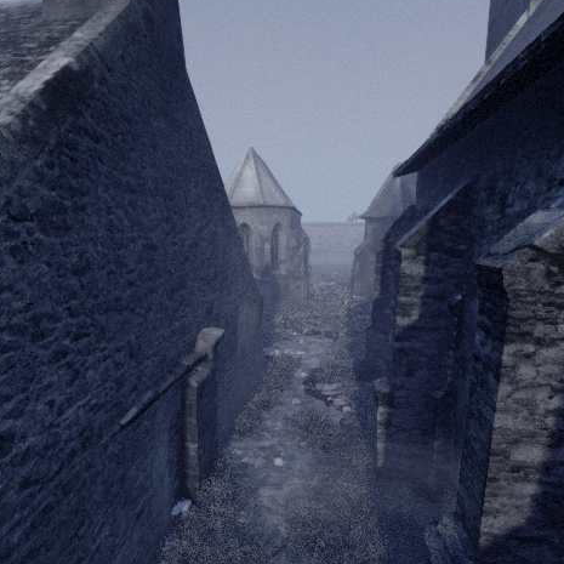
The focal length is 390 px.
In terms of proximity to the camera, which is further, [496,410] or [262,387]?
[262,387]

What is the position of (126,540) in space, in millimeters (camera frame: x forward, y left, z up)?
(5065, 2066, -3449)

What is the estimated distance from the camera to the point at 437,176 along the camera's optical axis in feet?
30.9

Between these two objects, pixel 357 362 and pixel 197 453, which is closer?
pixel 197 453

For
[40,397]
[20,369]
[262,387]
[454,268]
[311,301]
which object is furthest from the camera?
[311,301]

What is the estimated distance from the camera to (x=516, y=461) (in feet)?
10.7

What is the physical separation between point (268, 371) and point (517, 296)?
11.7 metres

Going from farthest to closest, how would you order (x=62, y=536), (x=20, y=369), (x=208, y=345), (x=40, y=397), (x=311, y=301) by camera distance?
(x=311, y=301), (x=208, y=345), (x=62, y=536), (x=40, y=397), (x=20, y=369)

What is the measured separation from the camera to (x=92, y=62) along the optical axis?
441 centimetres

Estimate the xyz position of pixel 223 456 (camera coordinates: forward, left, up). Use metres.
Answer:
(8.56, 1.30, -3.92)

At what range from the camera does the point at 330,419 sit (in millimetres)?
11219

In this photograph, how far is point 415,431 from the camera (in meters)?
7.65

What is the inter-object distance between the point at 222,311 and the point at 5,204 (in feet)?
21.5

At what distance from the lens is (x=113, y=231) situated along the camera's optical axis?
4748 millimetres

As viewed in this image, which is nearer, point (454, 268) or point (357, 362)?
point (454, 268)

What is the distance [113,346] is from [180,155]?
386 cm

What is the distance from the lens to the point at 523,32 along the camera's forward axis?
348 inches

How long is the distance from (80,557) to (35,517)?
107 centimetres

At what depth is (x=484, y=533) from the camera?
3.34 metres

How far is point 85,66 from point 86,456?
423cm

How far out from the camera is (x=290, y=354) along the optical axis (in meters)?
16.3

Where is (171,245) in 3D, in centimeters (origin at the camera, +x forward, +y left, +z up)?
(675, 191, 62)

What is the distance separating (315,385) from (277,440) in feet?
12.4
